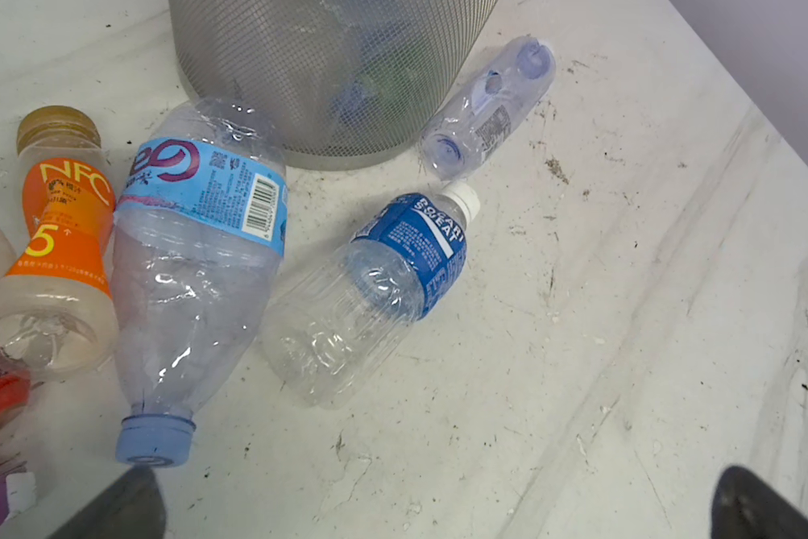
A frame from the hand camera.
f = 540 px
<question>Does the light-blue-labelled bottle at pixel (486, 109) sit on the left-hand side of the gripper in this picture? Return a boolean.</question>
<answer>false</answer>
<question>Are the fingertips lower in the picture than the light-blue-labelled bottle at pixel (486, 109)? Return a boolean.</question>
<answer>true</answer>
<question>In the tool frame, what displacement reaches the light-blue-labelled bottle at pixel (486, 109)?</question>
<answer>1.5 inches right, 2.0 inches down, 13.6 inches forward</answer>
